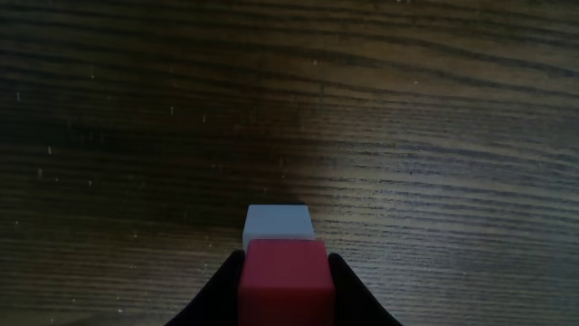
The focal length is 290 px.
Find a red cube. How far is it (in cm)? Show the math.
Location: (286, 291)
Edges: (240, 282), (332, 282)
Apparent span = 332 − 240 = 92 px
Real span ≈ 2.5 cm
Distance from the camera = focal length × real span ÷ apparent span = 290 × 2.5 ÷ 92 = 7.9 cm
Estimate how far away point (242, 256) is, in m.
0.093
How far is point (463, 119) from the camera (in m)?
0.122
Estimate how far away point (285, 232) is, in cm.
10.5
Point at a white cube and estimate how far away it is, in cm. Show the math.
Location: (274, 221)
Edges: (244, 228), (310, 217)
Apparent span = √((310 − 244)² + (228 − 217)²) = 67 px
Real span ≈ 2.6 cm
Distance from the camera = focal length × real span ÷ apparent span = 290 × 2.6 ÷ 67 = 11.3 cm
